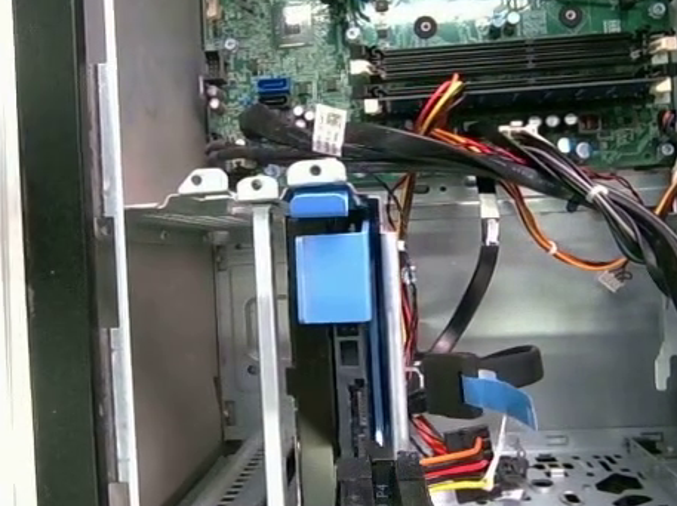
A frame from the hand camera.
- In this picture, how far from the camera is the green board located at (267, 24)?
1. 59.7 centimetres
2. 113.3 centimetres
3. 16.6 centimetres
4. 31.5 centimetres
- 4
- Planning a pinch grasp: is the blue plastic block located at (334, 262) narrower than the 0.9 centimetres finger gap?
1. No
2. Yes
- 1
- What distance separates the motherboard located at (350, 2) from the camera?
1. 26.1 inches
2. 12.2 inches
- 2
